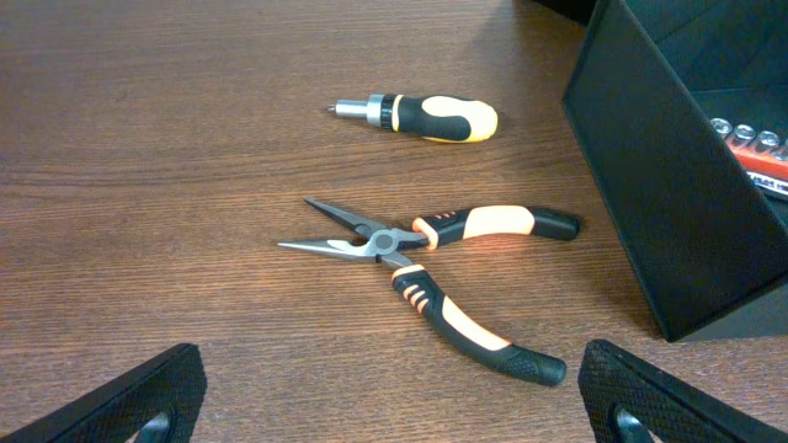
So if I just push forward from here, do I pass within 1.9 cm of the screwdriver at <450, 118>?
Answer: No
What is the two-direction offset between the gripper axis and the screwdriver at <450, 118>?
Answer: Right: 1.4 in; up: 0.8 in
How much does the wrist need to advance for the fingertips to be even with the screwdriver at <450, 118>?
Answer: 7.2 in
